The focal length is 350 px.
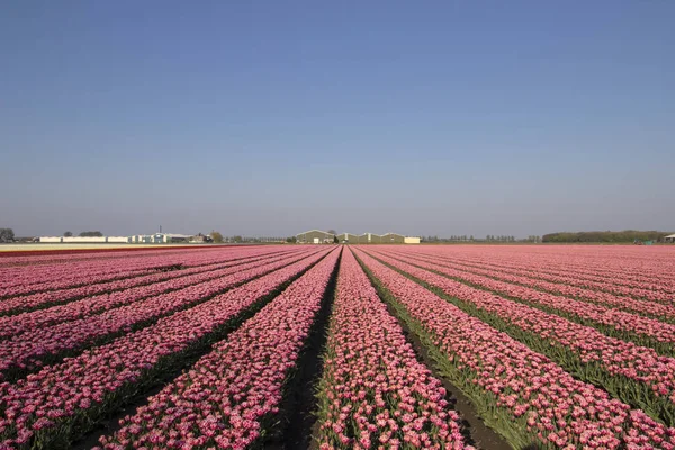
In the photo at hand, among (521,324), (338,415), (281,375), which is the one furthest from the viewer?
(521,324)

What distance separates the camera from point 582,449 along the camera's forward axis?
387cm

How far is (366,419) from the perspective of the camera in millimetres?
4383

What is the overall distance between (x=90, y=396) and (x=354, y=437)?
382 centimetres

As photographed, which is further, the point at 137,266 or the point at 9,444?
the point at 137,266

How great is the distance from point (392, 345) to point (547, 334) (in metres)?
3.87

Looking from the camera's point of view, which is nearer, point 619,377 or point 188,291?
point 619,377

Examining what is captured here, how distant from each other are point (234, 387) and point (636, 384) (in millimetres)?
6280

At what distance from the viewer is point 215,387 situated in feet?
17.9

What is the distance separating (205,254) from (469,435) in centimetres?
4186

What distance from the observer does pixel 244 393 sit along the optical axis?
505cm

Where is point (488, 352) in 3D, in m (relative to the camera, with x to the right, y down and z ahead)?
(2.94, 2.48, 6.80)

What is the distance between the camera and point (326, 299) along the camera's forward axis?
14609 mm

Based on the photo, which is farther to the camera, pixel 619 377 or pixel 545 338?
pixel 545 338

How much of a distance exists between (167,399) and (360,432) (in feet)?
9.34

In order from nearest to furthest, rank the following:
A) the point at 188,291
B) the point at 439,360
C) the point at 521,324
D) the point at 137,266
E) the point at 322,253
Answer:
the point at 439,360, the point at 521,324, the point at 188,291, the point at 137,266, the point at 322,253

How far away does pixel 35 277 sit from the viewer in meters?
18.9

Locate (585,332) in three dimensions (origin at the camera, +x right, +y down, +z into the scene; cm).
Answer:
(568, 246, 803)

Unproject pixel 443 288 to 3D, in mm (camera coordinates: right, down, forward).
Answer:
(4684, 2801, 15445)

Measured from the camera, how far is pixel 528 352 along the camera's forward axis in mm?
6680

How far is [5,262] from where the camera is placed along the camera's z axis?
29172mm

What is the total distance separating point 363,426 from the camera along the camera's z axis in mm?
4363

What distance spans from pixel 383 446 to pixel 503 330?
693cm
